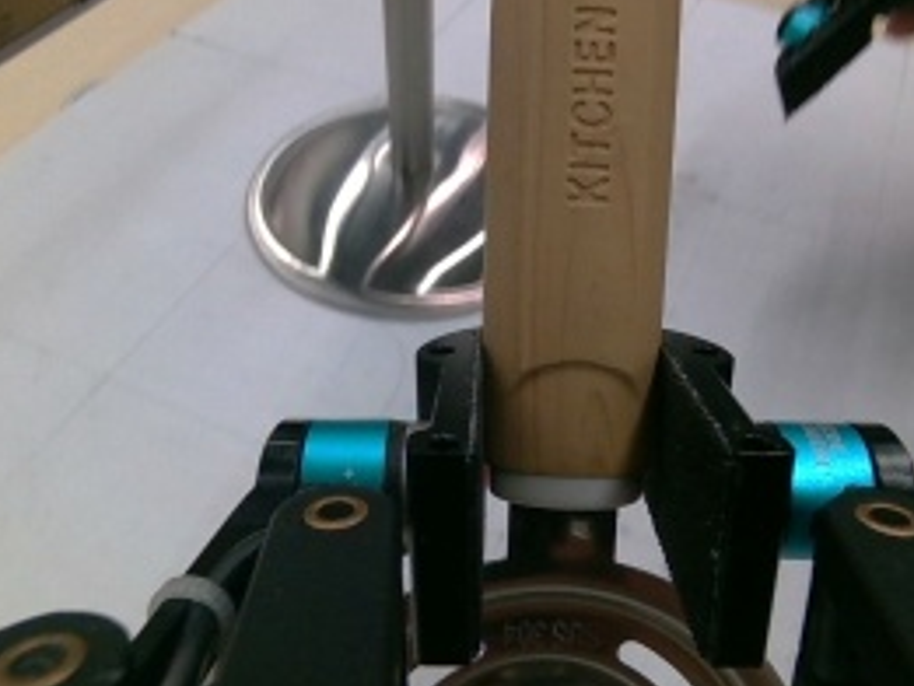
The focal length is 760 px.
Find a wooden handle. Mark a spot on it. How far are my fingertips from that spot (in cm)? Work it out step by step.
Where the fingertips would meet: at (562, 400), depth ≈ 11.2 cm
Wooden handle: at (572, 201), depth ≈ 8.2 cm
Ahead = object depth - fingertip depth = 8.2 - 11.2 = -3.0 cm
Right of the fingertips ≈ -0.2 cm
Down from the fingertips ≈ -2.3 cm
Straight-line distance = √(ahead² + right² + down²) = √((-3.0)² + (-0.2)² + (-2.3)²) = 3.8 cm
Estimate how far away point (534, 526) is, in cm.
8.5
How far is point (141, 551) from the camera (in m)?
0.24
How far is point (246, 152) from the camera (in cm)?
36.1
